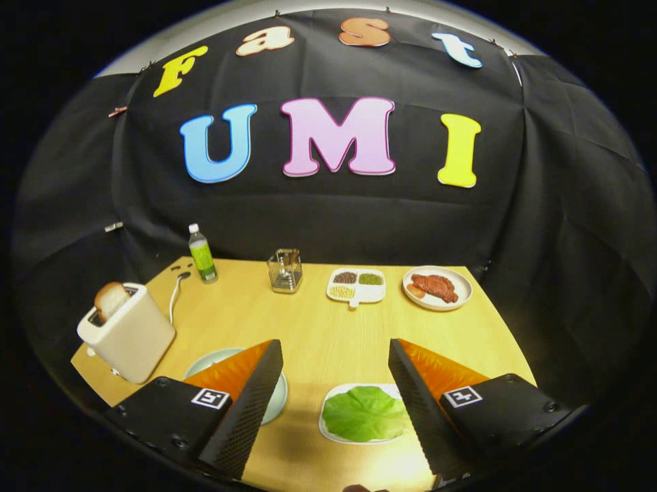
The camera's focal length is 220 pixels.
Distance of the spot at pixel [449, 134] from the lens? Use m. 0.579 m
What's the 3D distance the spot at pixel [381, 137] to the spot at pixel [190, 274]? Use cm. 85.2 cm
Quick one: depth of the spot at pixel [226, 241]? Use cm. 82.7 cm
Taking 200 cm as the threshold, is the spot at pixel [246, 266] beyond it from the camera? No
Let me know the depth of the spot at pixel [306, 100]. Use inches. 22.5 in
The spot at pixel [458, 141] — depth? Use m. 0.584 m
